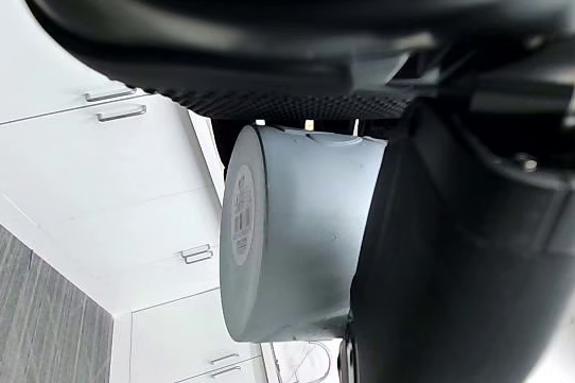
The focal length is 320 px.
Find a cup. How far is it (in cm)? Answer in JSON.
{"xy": [293, 242], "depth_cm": 8.6}
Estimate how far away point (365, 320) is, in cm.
6.8
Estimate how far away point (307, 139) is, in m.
0.095
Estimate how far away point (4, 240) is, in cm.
112.8
